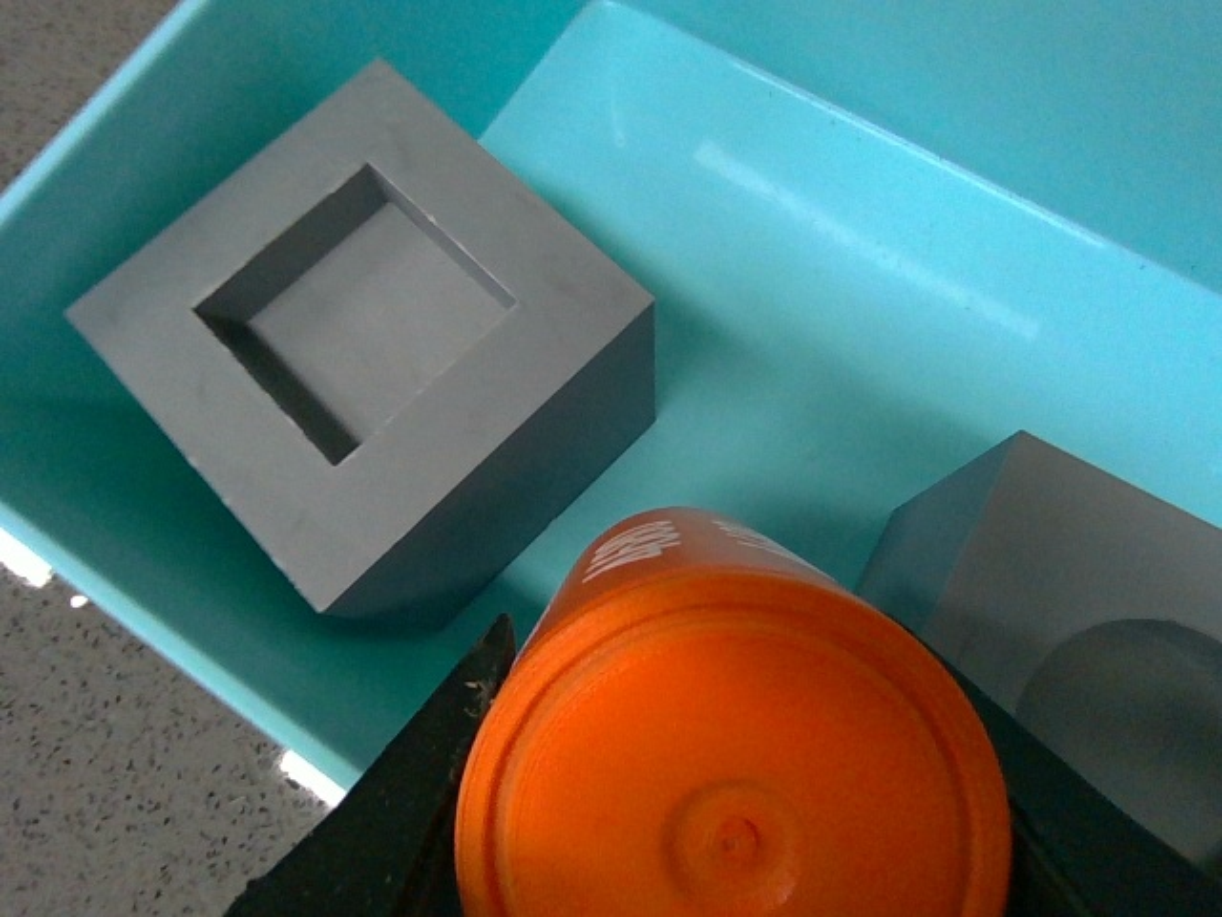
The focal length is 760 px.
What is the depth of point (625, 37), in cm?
26.8
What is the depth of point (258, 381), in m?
0.157
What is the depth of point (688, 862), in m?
0.061
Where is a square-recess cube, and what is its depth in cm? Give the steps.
Location: (392, 358)
Edge pixels: (220, 494), (554, 212)
Apparent size = sqrt((554 - 220)^2 + (494 - 212)^2) = 437 px
True size ≈ 8.9 cm
Distance from the camera = focal length * true size / apparent size = 760 * 8.9 / 437 = 15.5 cm
